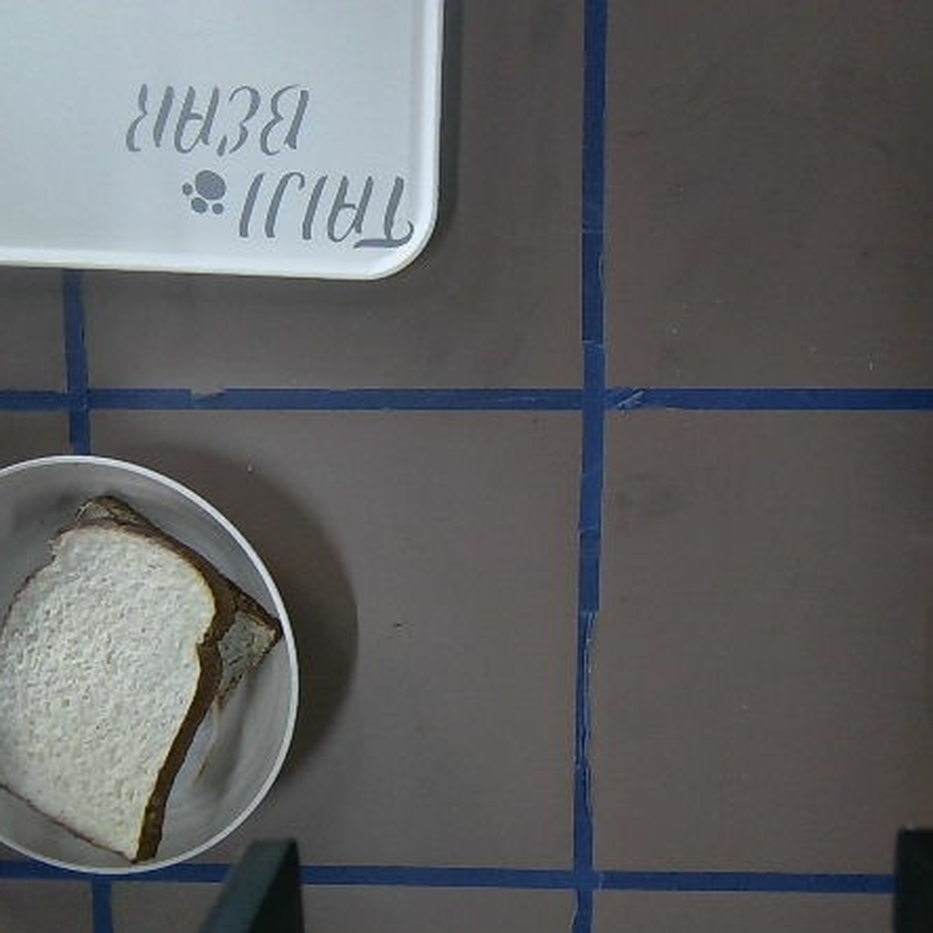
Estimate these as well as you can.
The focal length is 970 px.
Along the tool axis, the bread seen at (x=125, y=639) sits beyond the tool tip by 11.3 inches.
In the photo, the bread seen at (x=125, y=639) is found to the left of the gripper.
